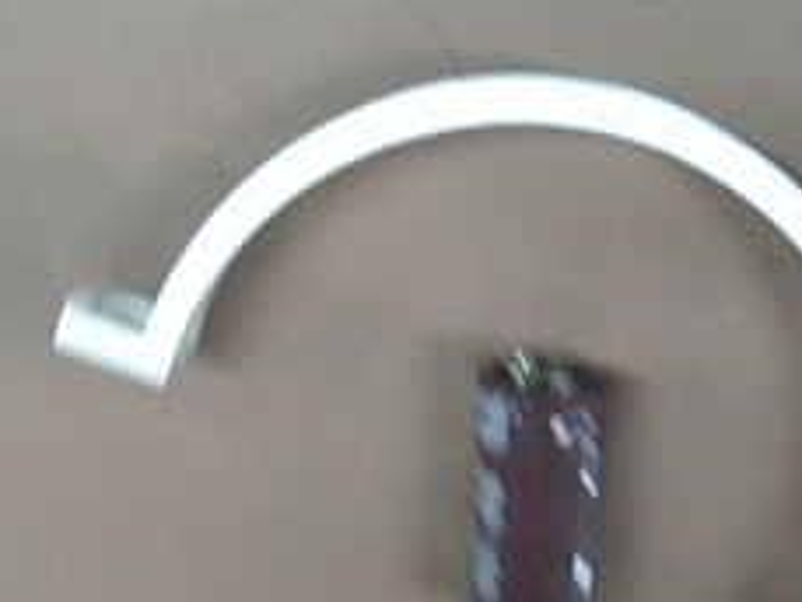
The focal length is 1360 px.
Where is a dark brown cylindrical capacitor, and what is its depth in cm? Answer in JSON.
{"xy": [541, 400], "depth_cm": 27.2}
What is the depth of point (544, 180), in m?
0.276
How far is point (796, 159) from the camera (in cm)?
26.6
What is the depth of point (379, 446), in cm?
30.4
